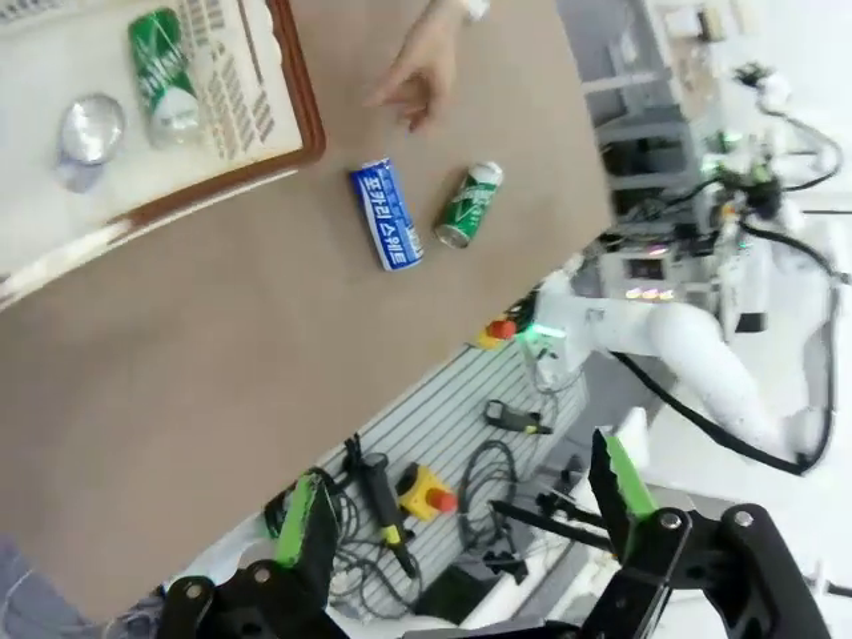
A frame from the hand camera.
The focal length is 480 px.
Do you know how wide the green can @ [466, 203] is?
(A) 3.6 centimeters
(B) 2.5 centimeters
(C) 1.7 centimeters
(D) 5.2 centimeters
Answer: (D)
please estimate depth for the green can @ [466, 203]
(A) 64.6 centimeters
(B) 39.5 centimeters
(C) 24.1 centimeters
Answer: (A)
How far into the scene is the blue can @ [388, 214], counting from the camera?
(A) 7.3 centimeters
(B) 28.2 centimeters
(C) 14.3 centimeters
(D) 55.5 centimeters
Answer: (D)
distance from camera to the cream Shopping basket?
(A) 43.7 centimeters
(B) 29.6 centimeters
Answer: (B)
